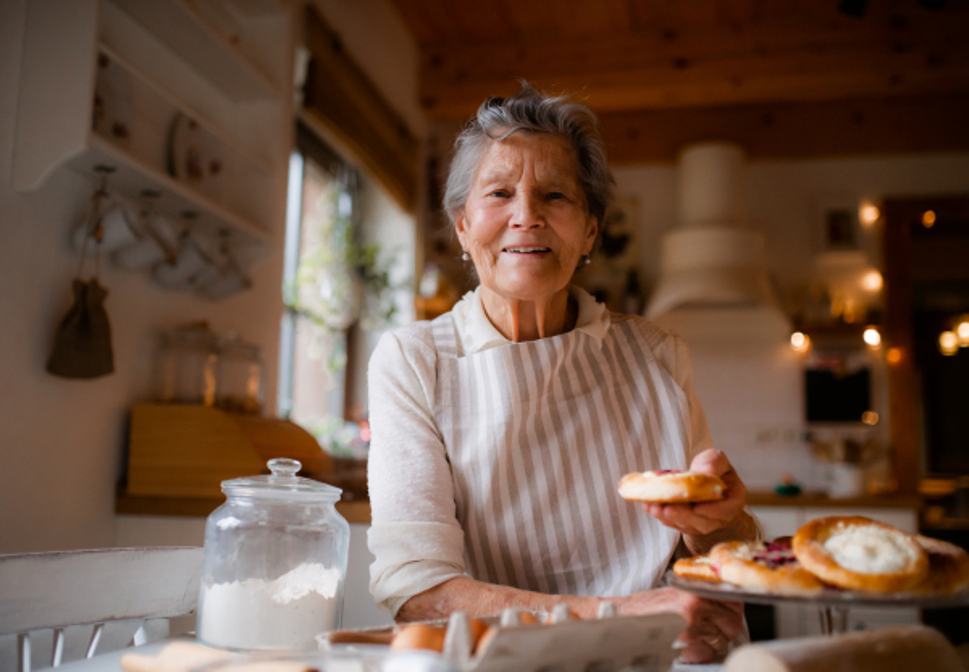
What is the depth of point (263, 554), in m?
0.93
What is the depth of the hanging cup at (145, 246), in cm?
194.0
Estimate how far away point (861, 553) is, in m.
0.73
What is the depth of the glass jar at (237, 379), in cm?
238.1
